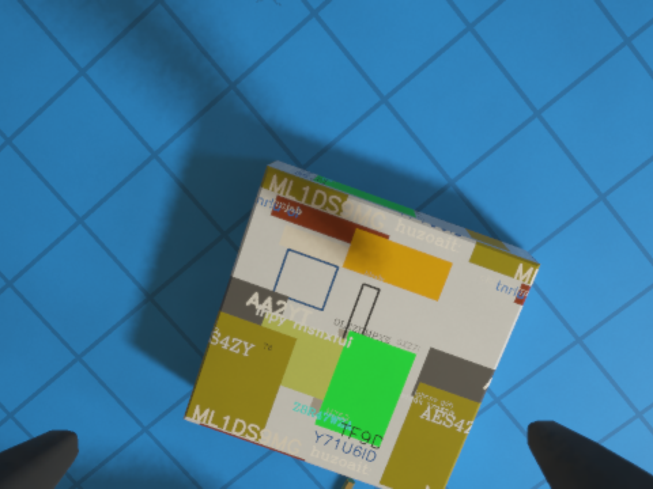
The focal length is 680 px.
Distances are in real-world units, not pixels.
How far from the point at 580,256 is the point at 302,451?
0.103 meters

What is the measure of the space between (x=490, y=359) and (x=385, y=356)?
0.030 meters

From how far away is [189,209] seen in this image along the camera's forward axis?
0.698 feet

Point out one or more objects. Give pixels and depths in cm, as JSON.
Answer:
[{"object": "box", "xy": [358, 332], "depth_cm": 19.4}]

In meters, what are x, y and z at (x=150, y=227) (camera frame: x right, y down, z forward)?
(-0.055, -0.005, 0.215)

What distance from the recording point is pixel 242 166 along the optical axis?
20.9 cm

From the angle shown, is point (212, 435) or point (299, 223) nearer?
point (299, 223)

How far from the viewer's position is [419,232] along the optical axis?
0.615ft

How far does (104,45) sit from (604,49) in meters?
0.147

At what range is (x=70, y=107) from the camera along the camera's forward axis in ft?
0.688

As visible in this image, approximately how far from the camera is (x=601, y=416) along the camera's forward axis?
0.215m

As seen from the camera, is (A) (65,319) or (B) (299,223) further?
(A) (65,319)

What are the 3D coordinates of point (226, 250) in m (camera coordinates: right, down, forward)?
(-0.031, 0.002, 0.214)

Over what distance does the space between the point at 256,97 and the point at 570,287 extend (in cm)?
11.2

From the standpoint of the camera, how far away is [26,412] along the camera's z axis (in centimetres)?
23.0

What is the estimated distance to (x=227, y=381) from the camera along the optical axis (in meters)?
0.200

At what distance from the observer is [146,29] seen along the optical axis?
203 mm
